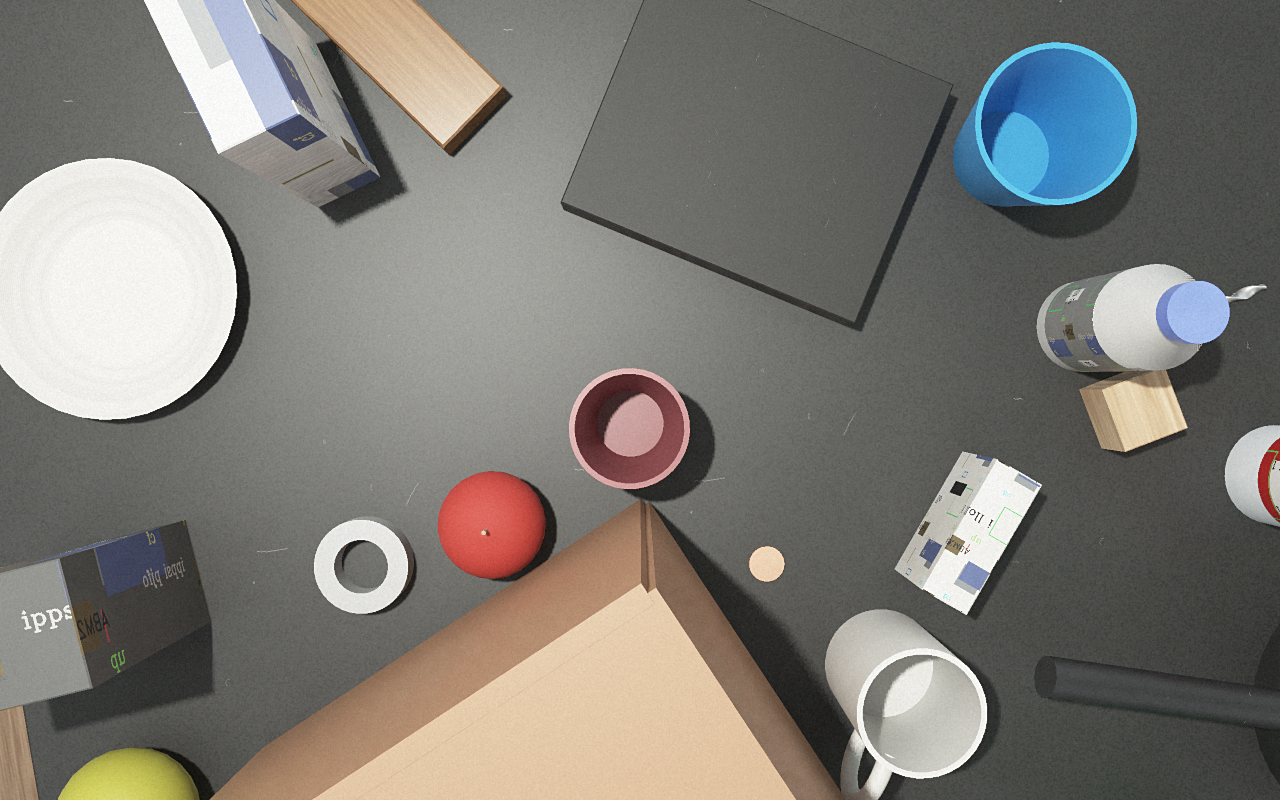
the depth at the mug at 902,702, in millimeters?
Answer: 747 mm
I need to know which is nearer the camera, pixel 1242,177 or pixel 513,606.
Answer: Pixel 513,606
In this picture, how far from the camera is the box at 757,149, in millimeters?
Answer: 713 mm
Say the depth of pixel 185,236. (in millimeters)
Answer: 738 mm
